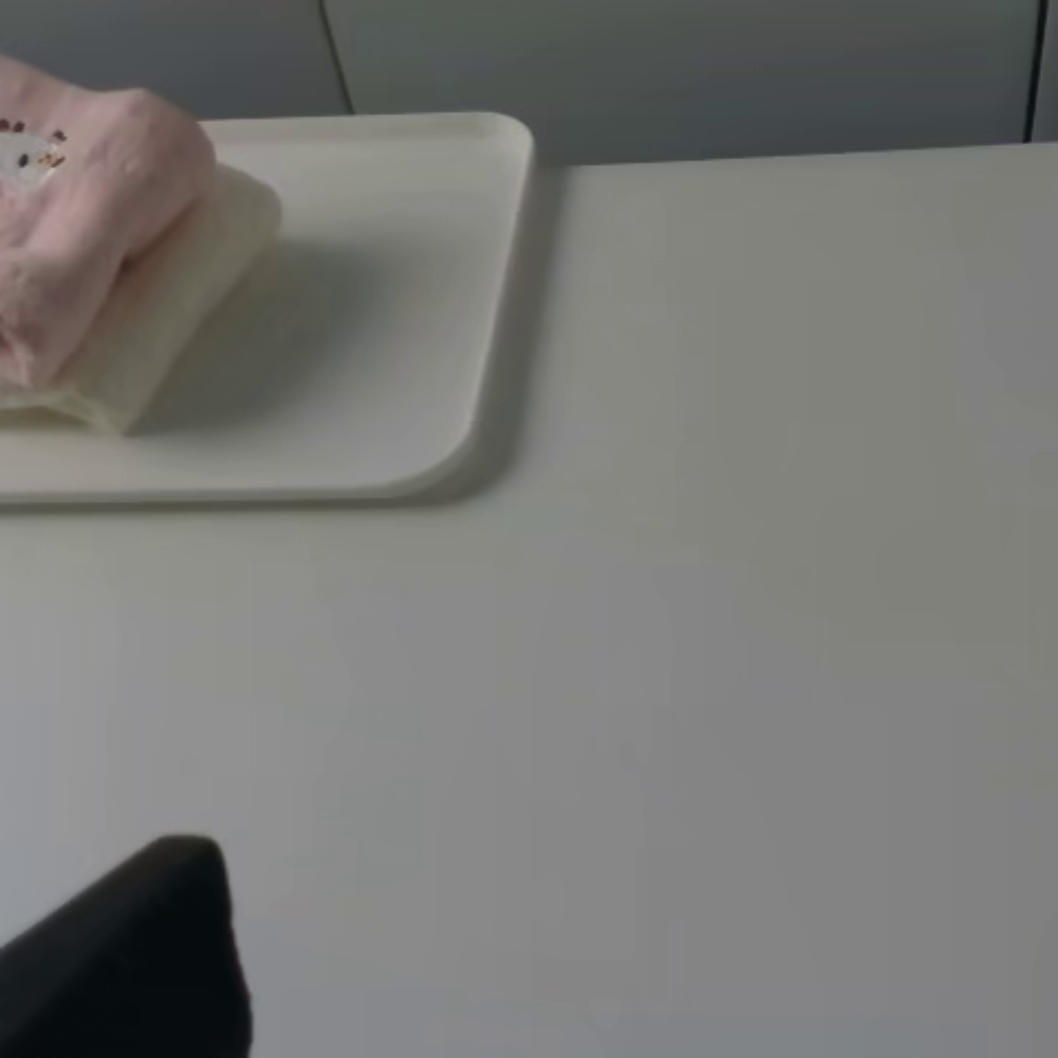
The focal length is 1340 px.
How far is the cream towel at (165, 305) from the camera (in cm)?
54.5
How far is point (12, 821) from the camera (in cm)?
41.8
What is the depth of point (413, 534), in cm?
48.5
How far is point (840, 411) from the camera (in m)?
0.52
